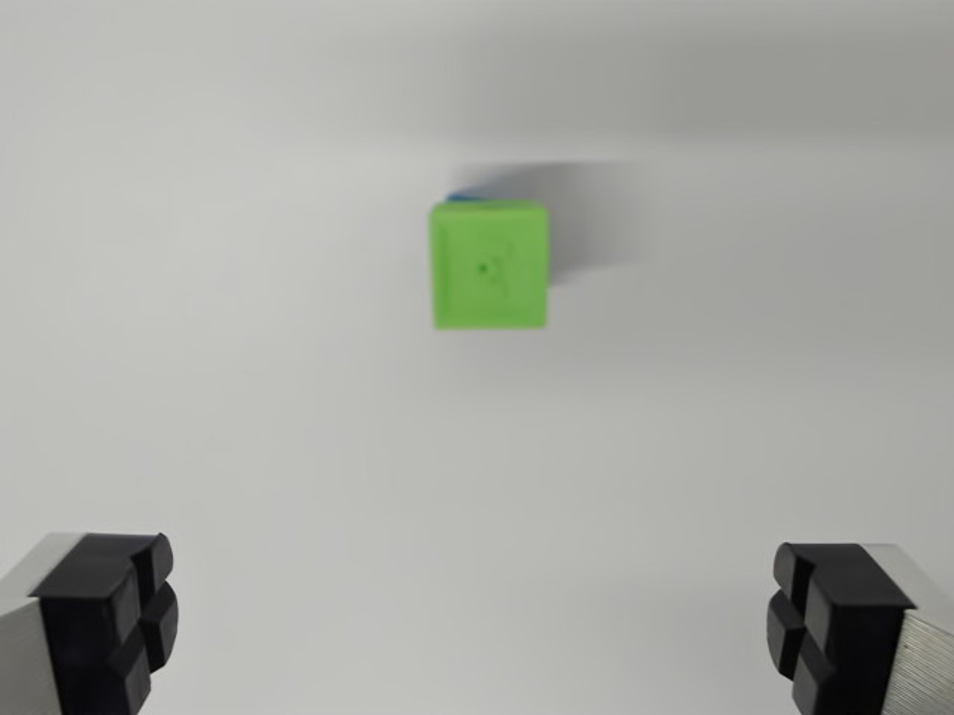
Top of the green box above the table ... 104 millimeters
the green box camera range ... 349 millimeters
